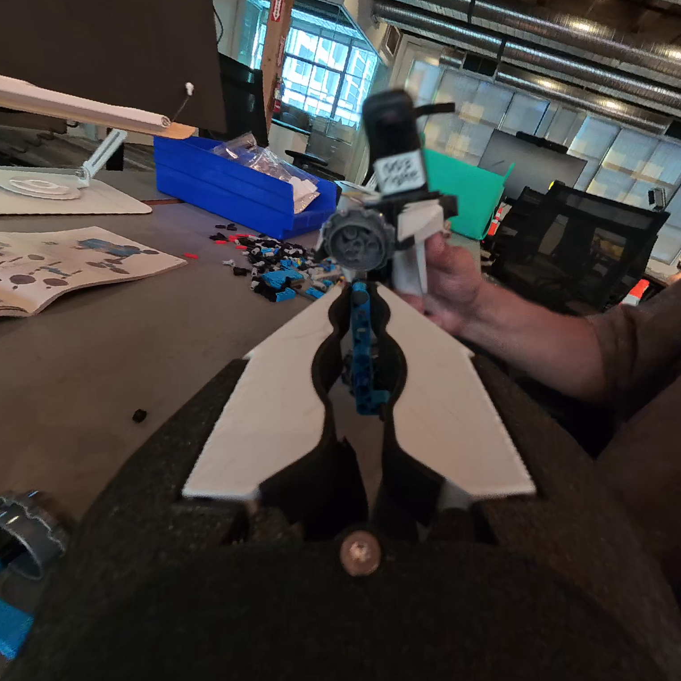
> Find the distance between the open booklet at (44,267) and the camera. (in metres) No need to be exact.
0.33 m from the camera.
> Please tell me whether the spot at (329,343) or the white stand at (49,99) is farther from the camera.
The white stand at (49,99) lies farther out.
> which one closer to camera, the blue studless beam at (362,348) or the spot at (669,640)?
The nearer one is the spot at (669,640).
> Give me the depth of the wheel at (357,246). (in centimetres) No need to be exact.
Around 17 cm.
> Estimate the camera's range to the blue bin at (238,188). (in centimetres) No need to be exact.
It's about 62 cm away.
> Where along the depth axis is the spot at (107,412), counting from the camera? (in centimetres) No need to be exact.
It's roughly 24 cm from the lens.
